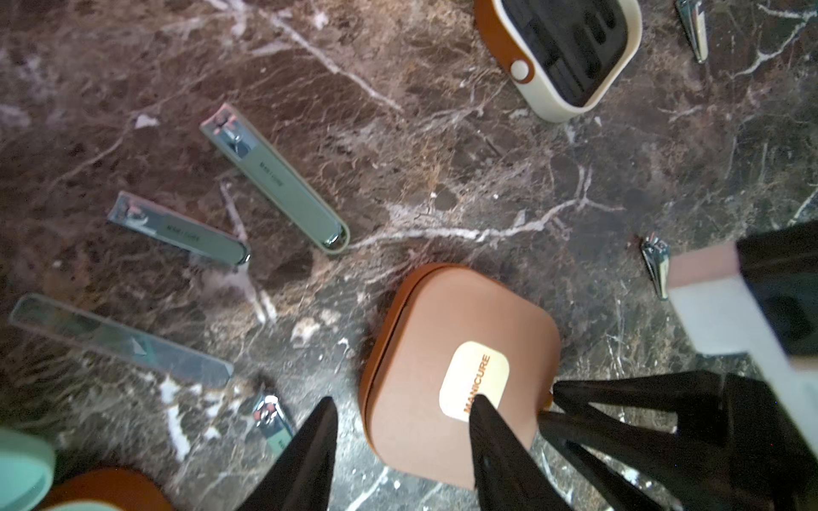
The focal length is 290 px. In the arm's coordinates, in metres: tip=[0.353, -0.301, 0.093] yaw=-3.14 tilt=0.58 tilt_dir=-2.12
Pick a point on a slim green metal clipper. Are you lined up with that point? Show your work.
Slim green metal clipper: at (228, 130)
Spot straight below the gripper: (359, 342)
Gap right in the picture ≈ -0.065 m
Gap up in the picture ≈ 0.103 m
Picture right, in the arm's axes = (cos(yaw), sin(yaw)) = (cos(-3.14), sin(-3.14)) = (-1.000, -0.002)
Picture up, in the arm's axes = (-sin(yaw), cos(yaw)) = (0.002, -1.000)
Move = gap right * picture right + gap up * picture up = -0.065 * (-1.000, -0.002) + 0.103 * (0.002, -1.000) = (0.065, -0.103) m
Goal = tip + move = (0.353, -0.301) + (0.065, -0.103) = (0.418, -0.404) m
Distance to move = sqrt(0.065^2 + (-0.103)^2) = 0.122 m
Lined up (within 0.02 m)? 0.122 >= 0.02, so no
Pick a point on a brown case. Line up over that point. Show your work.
Brown case: at (458, 323)
Spot straight below the gripper: (359, 342)
Gap right in the picture ≈ 0.049 m
Gap up in the picture ≈ 0.013 m
Picture right, in the arm's axes = (cos(yaw), sin(yaw)) = (cos(-3.14), sin(-3.14)) = (-1.000, -0.002)
Picture up, in the arm's axes = (-sin(yaw), cos(yaw)) = (0.002, -1.000)
Move = gap right * picture right + gap up * picture up = 0.049 * (-1.000, -0.002) + 0.013 * (0.002, -1.000) = (-0.049, -0.013) m
Goal = tip + move = (0.353, -0.301) + (-0.049, -0.013) = (0.304, -0.314) m
Distance to move = sqrt((-0.049)^2 + (-0.013)^2) = 0.051 m
Lined up to begin with (within 0.02 m)? 0.051 >= 0.02, so no
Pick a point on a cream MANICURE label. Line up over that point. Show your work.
Cream MANICURE label: at (478, 366)
Spot straight below the gripper: (359, 342)
Gap right in the picture ≈ 0.062 m
Gap up in the picture ≈ -0.010 m
Picture right, in the arm's axes = (cos(yaw), sin(yaw)) = (cos(-3.14), sin(-3.14)) = (-1.000, -0.002)
Picture up, in the arm's axes = (-sin(yaw), cos(yaw)) = (0.002, -1.000)
Move = gap right * picture right + gap up * picture up = 0.062 * (-1.000, -0.002) + (-0.010) * (0.002, -1.000) = (-0.062, 0.010) m
Goal = tip + move = (0.353, -0.301) + (-0.062, 0.010) = (0.291, -0.291) m
Distance to move = sqrt((-0.062)^2 + 0.010^2) = 0.063 m
Lined up to begin with (within 0.02 m)? 0.063 >= 0.02, so no
